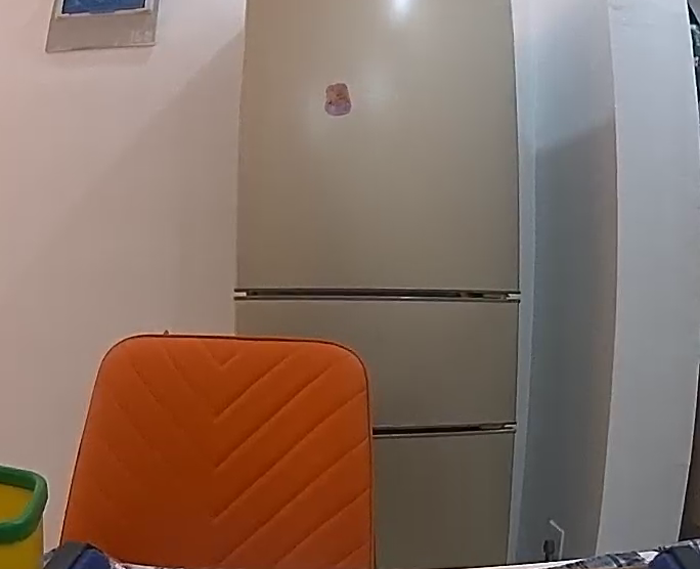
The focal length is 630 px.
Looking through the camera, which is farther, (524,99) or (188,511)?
(524,99)

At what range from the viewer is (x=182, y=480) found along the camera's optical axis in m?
0.672

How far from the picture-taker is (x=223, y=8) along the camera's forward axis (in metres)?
1.588

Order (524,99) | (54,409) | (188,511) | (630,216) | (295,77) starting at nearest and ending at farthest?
(188,511)
(295,77)
(630,216)
(54,409)
(524,99)

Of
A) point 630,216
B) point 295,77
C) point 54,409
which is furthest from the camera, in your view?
point 54,409

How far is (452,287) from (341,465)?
547 millimetres

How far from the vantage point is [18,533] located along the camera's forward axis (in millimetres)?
327

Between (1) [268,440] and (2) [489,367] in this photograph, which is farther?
(2) [489,367]

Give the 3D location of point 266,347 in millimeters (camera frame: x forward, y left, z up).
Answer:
(707, 95, -70)

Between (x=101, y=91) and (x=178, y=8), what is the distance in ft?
1.005

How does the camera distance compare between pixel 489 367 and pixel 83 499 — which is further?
pixel 489 367

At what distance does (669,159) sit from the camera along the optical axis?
125.9 cm

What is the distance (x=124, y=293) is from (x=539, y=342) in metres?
1.092

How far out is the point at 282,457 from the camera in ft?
2.165

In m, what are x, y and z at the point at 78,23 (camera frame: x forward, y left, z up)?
(1.542, 0.755, 0.750)

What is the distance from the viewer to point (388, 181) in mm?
1110

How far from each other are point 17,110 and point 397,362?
1.254 metres

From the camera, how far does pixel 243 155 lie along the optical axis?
1.083 metres

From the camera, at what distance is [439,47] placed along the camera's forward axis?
1130 millimetres

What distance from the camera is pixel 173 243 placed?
1.562m

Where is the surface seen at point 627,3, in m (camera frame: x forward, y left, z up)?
(1.259, -0.628, 0.672)

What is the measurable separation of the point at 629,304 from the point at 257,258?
76.9 cm

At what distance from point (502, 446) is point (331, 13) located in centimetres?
87.3
